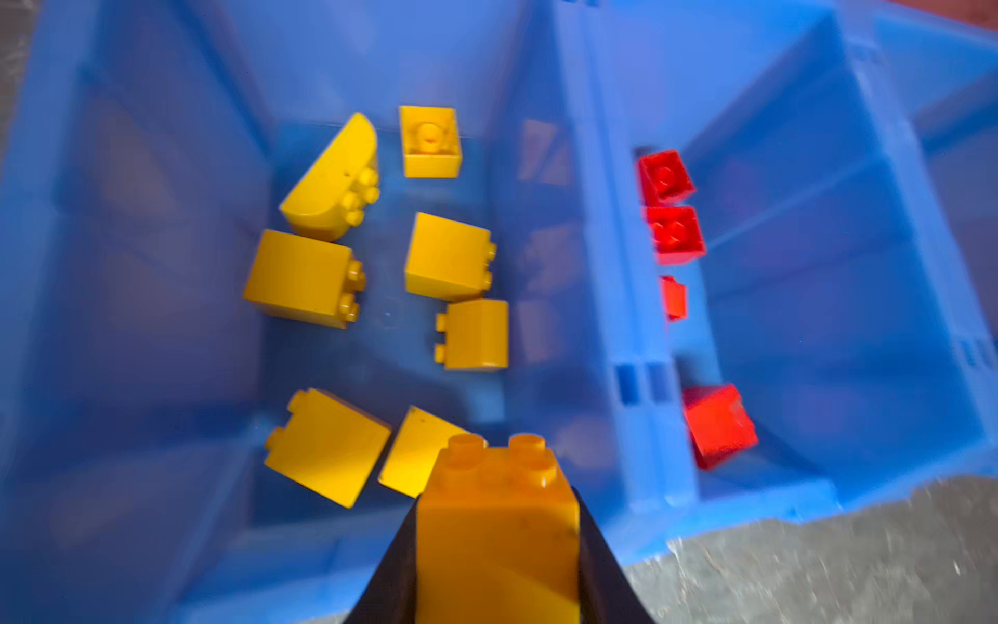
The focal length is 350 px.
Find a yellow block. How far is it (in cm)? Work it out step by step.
Position in the image: (497, 508)
Edge pixels: (416, 529), (579, 529)
Span in the image = 579 - 416 = 163 px
Actual span: about 3.4 cm
Depth = focal length * actual span / span in the image = 350 * 3.4 / 163 = 7.3 cm
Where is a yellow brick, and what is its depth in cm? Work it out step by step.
Position in the image: (327, 447)
Edge pixels: (287, 424), (372, 469)
Span in the image = sqrt((372 - 287)^2 + (469 - 424)^2) = 96 px
Actual span: about 4.0 cm
Depth = focal length * actual span / span in the image = 350 * 4.0 / 96 = 14.6 cm
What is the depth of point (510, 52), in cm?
17.4
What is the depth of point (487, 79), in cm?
19.0
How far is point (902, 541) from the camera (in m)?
0.247
